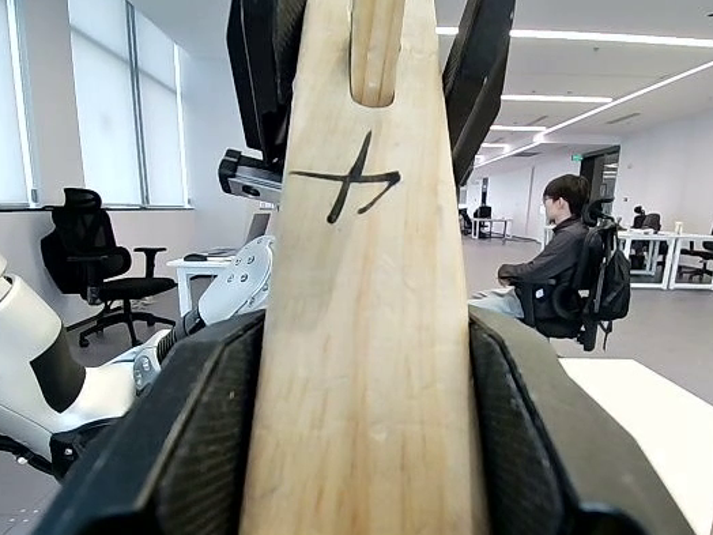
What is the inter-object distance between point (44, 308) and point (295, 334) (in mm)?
288

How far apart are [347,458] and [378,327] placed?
0.93 inches

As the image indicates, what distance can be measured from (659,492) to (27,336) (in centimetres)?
32.5

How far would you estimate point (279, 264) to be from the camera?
0.274 ft

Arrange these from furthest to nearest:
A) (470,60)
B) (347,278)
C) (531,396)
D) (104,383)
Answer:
(104,383) > (470,60) > (347,278) > (531,396)

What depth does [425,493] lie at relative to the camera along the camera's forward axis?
0.217 feet

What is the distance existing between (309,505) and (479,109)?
106mm

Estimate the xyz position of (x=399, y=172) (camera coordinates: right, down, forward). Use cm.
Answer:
(1.0, -2.1, 9.4)

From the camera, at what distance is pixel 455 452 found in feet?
0.227

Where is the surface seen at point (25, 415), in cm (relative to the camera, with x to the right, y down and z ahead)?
(-21.3, 9.5, 25.9)

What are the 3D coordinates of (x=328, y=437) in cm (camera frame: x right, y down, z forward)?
(-0.5, 2.9, 6.8)

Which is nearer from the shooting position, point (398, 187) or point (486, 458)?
point (486, 458)

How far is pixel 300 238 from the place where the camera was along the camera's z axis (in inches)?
3.41

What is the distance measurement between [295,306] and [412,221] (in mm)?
31

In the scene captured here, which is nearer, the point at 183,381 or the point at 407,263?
the point at 183,381

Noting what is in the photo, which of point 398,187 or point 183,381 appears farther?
point 398,187

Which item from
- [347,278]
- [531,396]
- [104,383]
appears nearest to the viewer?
[531,396]

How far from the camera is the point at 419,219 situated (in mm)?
89

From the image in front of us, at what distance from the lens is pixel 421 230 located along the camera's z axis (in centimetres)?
8.8

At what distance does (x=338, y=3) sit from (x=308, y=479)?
0.382 feet

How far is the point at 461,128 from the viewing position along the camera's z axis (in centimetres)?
11.5

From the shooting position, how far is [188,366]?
0.066 metres

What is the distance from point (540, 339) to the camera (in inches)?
2.93
